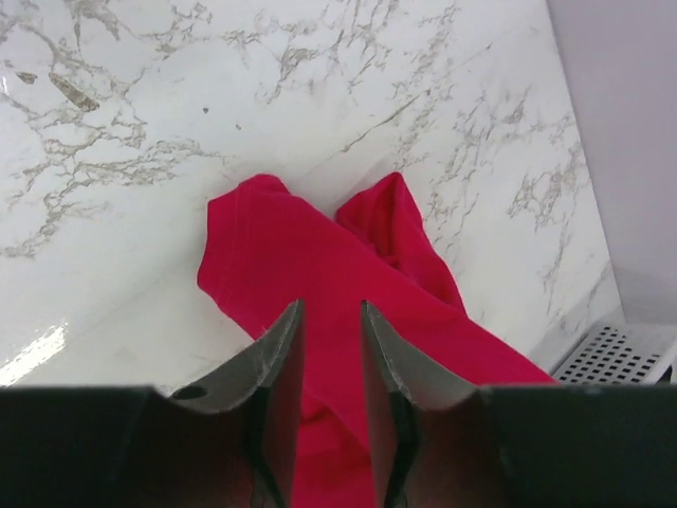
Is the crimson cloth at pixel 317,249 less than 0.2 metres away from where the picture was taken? No
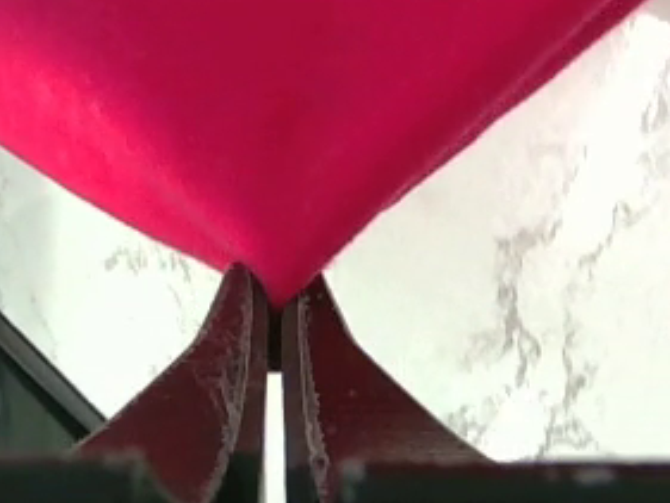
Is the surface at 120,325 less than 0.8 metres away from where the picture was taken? Yes
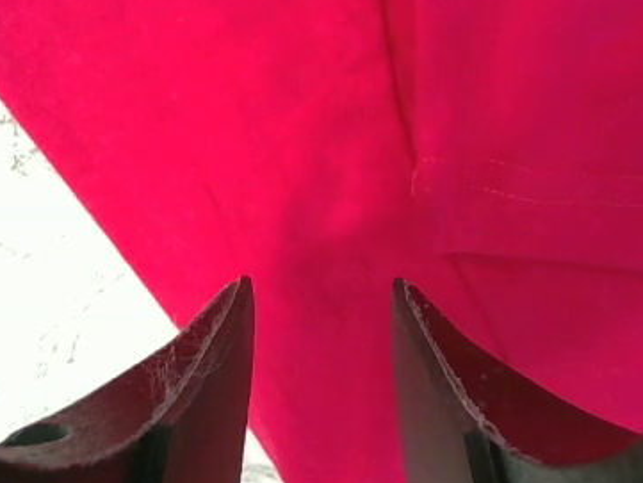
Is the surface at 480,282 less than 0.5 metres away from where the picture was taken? Yes
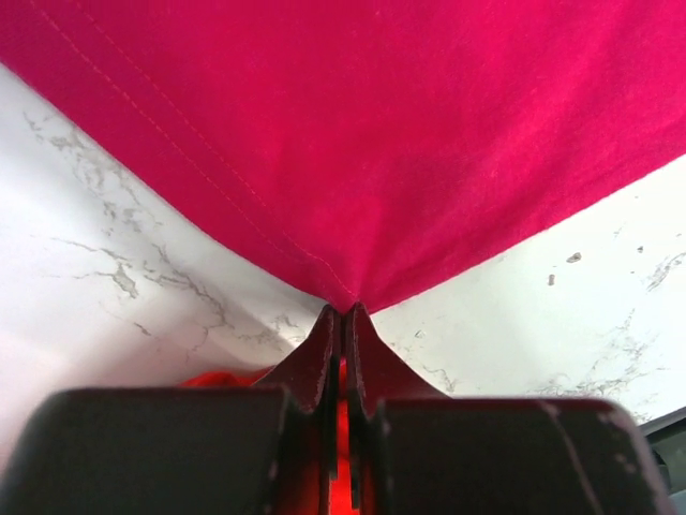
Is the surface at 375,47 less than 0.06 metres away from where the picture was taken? No
